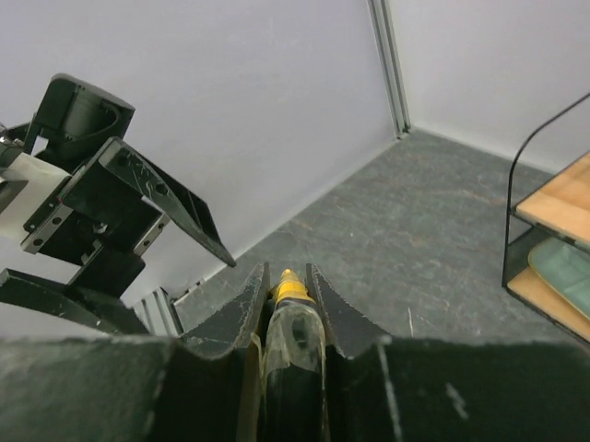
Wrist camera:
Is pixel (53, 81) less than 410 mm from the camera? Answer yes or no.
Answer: yes
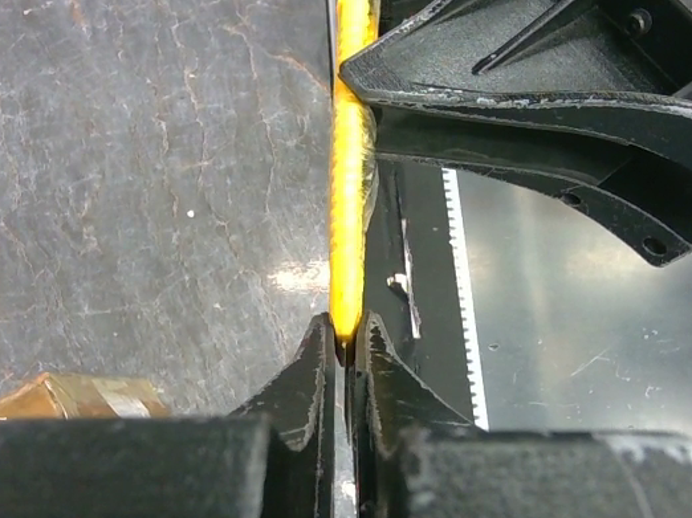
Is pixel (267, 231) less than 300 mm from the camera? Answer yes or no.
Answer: no
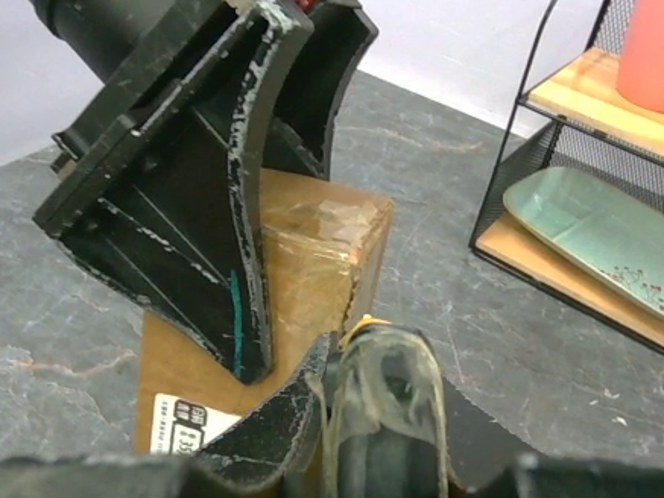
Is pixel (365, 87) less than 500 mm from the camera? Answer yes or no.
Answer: no
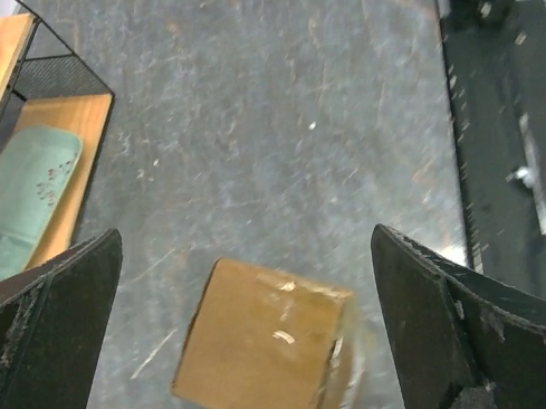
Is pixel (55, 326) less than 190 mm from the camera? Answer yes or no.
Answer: yes
